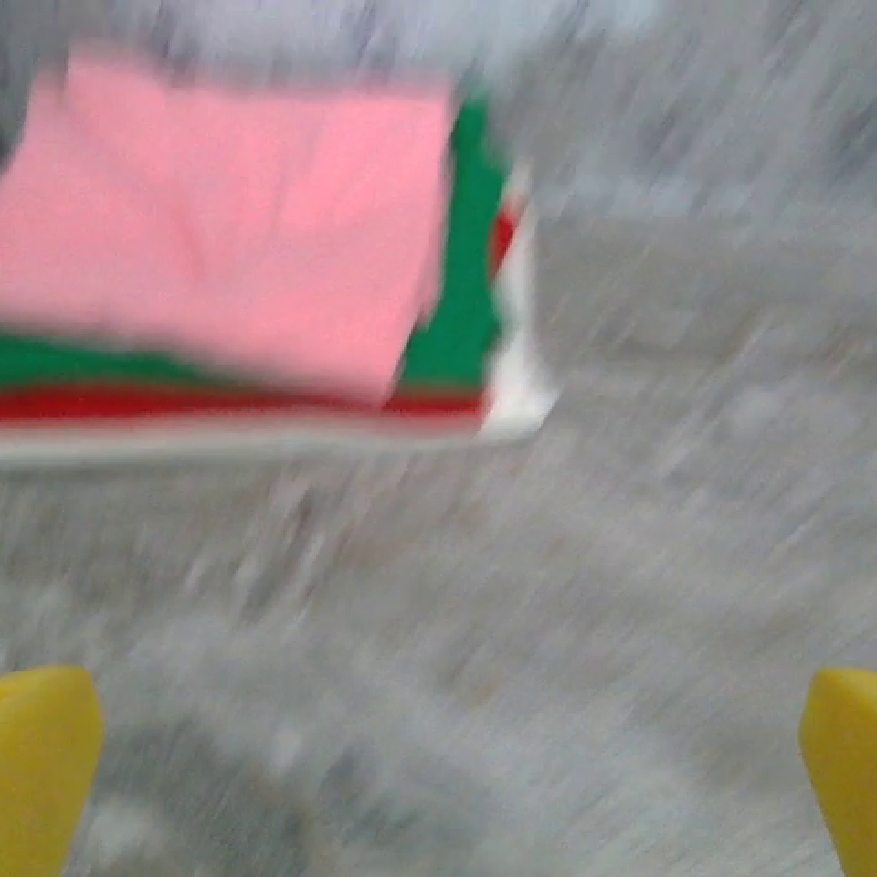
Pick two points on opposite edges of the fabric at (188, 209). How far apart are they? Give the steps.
Actual span ≈ 21.4 cm
Opposite edges: (1, 179), (441, 251)
Apparent span = sqrt((441 - 1)^2 + (251 - 179)^2) = 446 px
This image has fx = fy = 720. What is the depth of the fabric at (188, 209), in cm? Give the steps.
Distance from the camera = focal length * actual span / apparent span = 720 * 21.4 / 446 = 34.5 cm
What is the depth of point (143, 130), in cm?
36.2
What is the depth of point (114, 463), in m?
0.313
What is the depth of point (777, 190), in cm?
45.4
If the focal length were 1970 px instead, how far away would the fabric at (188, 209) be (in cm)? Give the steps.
Distance from the camera = focal length * actual span / apparent span = 1970 * 21.4 / 446 = 94.5 cm
